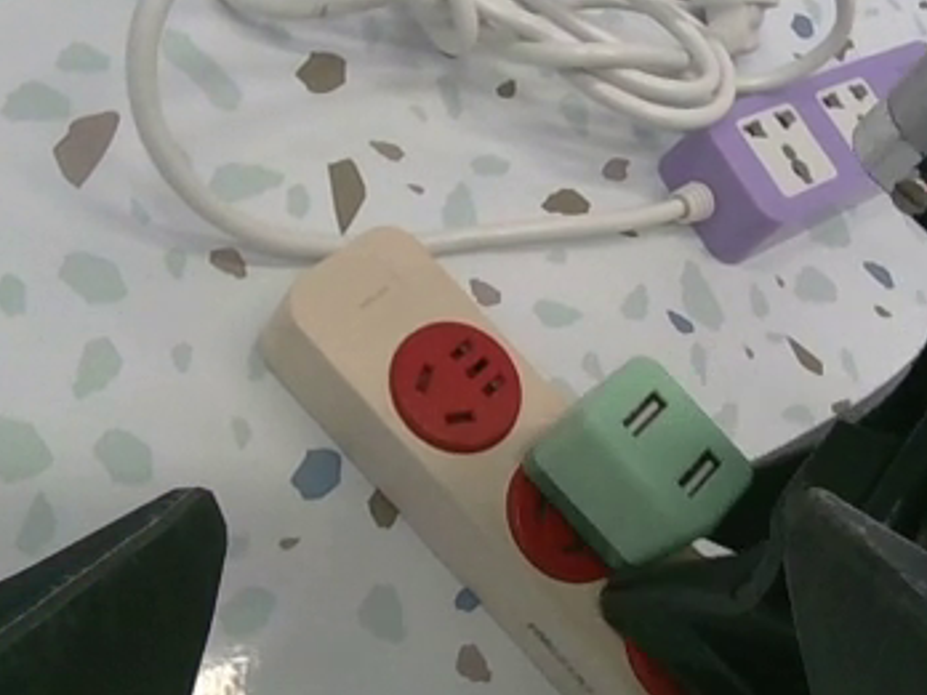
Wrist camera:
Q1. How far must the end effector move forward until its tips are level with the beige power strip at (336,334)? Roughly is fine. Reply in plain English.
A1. About 10 centimeters along the axis.

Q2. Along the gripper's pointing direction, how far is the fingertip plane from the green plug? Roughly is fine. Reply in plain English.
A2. The green plug is 5 centimeters ahead.

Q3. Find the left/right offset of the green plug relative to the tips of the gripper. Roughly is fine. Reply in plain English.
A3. 3 centimeters right, more or less.

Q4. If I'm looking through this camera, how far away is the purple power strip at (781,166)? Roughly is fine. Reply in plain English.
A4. Maybe 37 centimeters.

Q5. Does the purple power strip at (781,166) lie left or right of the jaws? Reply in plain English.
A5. Right, judging by the image.

